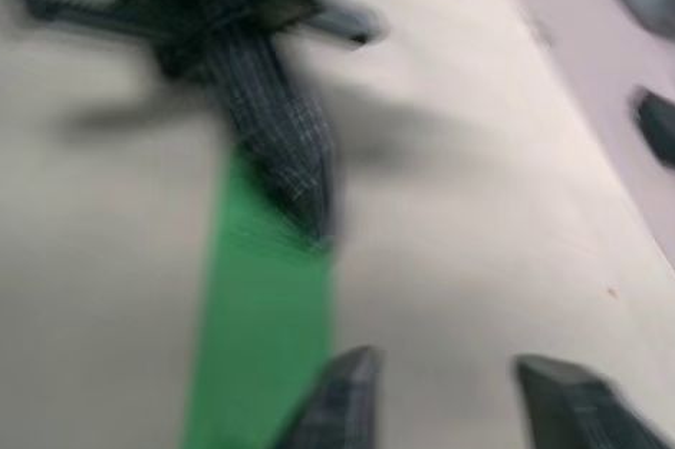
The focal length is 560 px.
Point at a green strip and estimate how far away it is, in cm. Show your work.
Pixel: (247, 339)
Edges: (203, 312), (330, 330)
Size in the image = √((330 − 203)² + (330 − 312)²) = 128 px
Actual size ≈ 3.6 cm
Depth = focal length × actual size ÷ size in the image = 560 × 3.6 ÷ 128 = 15.8 cm
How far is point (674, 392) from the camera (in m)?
0.225
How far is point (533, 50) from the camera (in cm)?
35.9
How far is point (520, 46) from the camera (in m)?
0.354
